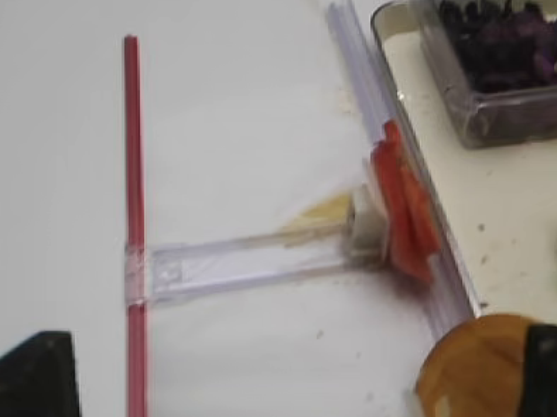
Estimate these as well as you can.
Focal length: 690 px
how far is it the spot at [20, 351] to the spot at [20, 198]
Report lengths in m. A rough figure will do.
Roughly 0.37 m in a straight line.
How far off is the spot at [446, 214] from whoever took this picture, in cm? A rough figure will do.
Depth: 43 cm.
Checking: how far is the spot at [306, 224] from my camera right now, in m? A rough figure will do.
I'd estimate 0.44 m.
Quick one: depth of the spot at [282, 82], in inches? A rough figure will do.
20 in.
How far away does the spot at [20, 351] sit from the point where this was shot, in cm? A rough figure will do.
I'd estimate 11 cm.
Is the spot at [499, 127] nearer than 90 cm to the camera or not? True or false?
True.
